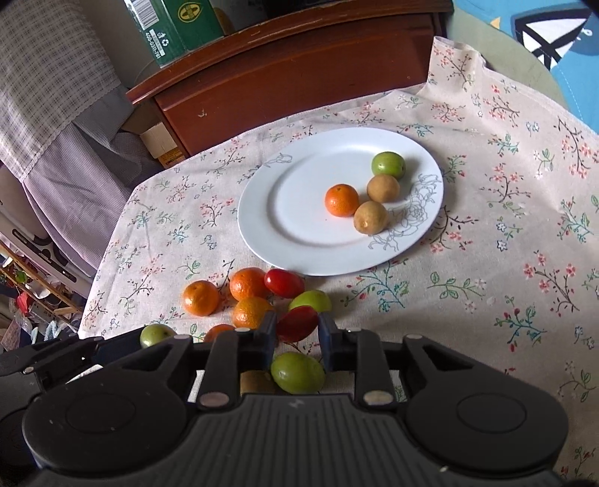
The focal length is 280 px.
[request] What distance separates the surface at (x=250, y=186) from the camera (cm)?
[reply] Somewhere near 30.5 cm.
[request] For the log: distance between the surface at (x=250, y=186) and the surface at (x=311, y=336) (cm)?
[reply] It's about 18.5 cm.
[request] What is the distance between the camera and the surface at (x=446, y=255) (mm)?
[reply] It's 194 mm away.
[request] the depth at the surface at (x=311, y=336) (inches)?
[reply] I'd say 7.7 in.
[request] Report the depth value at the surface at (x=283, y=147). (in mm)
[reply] That's 357 mm.
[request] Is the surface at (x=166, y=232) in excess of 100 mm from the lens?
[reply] Yes.
